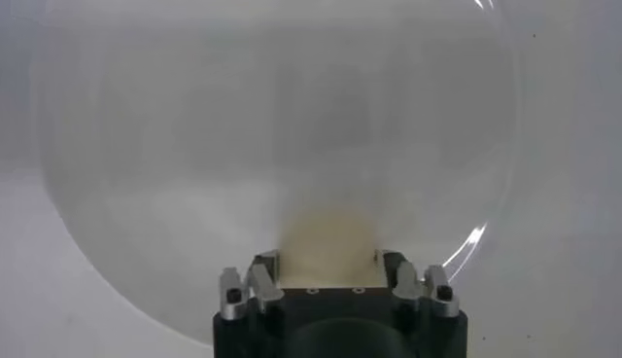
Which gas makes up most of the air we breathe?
Nitrogen
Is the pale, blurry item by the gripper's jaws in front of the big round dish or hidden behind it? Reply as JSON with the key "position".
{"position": "in front"}
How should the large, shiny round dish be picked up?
Gently, by its rim, keeping it level.
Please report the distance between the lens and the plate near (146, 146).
Maybe 21.0 centimetres.
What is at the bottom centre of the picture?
It is a black robot gripper with silver metal parts on both sides.
